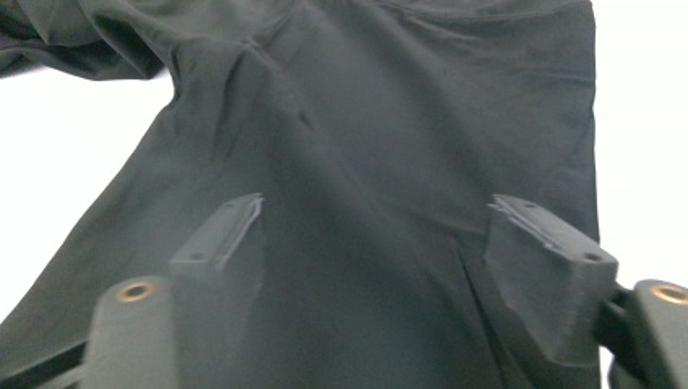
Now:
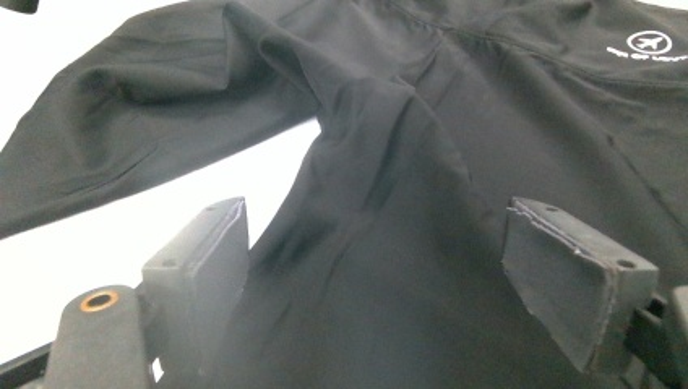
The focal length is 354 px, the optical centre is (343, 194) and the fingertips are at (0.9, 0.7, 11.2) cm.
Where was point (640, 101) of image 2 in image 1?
[475, 35]
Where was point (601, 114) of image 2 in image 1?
[441, 50]
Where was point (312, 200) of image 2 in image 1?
[157, 156]
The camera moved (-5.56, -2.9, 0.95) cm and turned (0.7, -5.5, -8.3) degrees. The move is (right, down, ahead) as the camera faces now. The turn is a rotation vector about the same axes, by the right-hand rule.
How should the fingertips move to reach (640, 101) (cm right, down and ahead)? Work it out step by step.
Match in image 1: (475, 35)
Lens distortion: small
Corrected for the turn = (475, 35) rotated by (-0.7, 5.5, 8.3) degrees = (537, 57)
Disparity in x = 537 - 640 = -103 px
Pixels from centre = 537 - 343 = 194 px
Depth = (focal length · move right - pixels from centre · move ahead) / disparity = (354 · (-5.56) - 194 · 0.95) / (-103) = (-1968.24 - 184.3) / (-103) = -2152.54 / (-103) = 20.9 cm
Right of the camera ≈ 17.7 cm
Down from the camera ≈ -5.5 cm
From the fingertips = (right, down, depth) - fingertips = (17.7, -5.5, 20.9) - (0.9, 0.7, 11.2) = (16.8, -6.2, 9.7) cm
Between the fingers? no
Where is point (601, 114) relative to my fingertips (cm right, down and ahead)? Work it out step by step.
Match in image 1: (441, 50)
Lens distortion: small
Corrected for the turn = (441, 50) rotated by (-0.7, 5.5, 8.3) degrees = (498, 69)
Disparity in x = 498 - 601 = -103 px
Pixels from centre = 498 - 343 = 155 px
Depth = (focal length · move right - pixels from centre · move ahead) / disparity = (354 · (-5.56) - 155 · 0.95) / (-103) = (-1968.24 - 147.25) / (-103) = -2115.49 / (-103) = 20.5 cm
Right of the camera ≈ 15.1 cm
Down from the camera ≈ -4.7 cm
From the fingertips = (right, down, depth) - fingertips = (15.1, -4.7, 20.5) - (0.9, 0.7, 11.2) = (14.2, -5.4, 9.3) cm
Between the fingers? no
